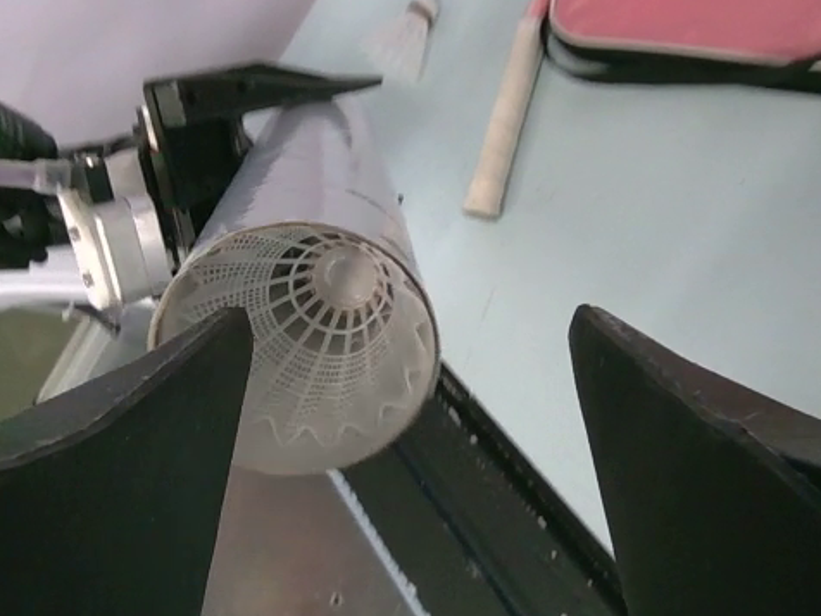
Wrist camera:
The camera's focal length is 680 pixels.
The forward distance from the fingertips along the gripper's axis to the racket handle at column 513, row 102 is 13.5 inches.
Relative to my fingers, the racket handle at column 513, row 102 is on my right.
